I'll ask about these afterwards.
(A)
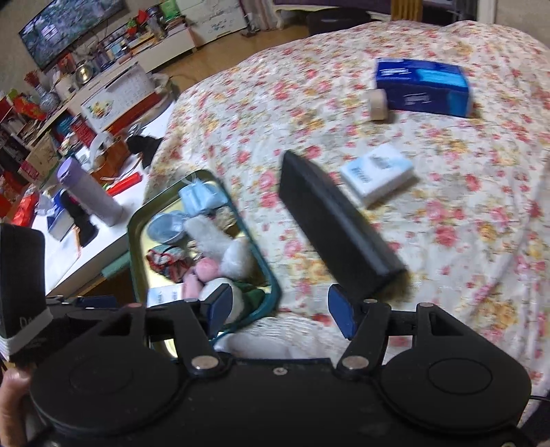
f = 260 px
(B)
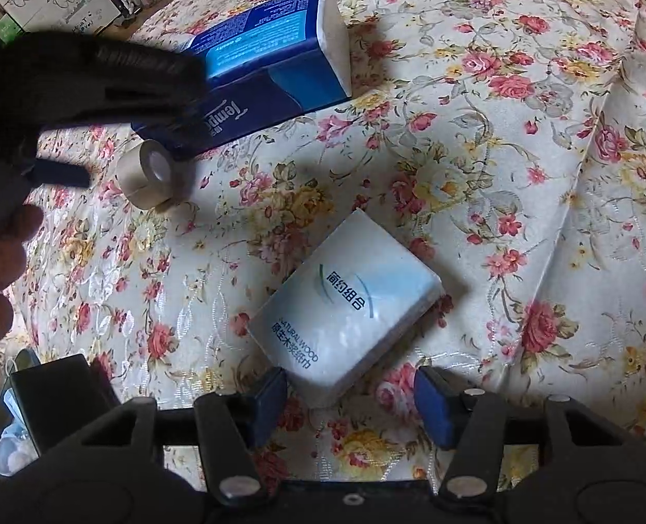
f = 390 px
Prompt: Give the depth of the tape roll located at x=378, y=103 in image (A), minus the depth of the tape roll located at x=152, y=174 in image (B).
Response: 6 centimetres

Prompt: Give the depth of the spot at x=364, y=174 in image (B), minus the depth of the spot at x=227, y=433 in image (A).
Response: 17 centimetres

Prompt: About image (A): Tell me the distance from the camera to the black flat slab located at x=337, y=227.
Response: around 21 centimetres

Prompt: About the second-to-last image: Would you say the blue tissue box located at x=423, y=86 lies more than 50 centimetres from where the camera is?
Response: no

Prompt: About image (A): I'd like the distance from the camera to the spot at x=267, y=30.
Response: around 189 centimetres

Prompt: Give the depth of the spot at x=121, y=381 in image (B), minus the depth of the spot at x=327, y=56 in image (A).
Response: -27 centimetres

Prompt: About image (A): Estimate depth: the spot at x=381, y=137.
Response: around 31 centimetres

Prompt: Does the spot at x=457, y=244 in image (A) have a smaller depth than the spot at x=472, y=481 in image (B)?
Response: no

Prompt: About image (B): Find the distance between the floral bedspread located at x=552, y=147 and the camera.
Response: around 17 centimetres

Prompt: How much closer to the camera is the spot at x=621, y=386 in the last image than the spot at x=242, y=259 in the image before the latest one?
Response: 19 centimetres

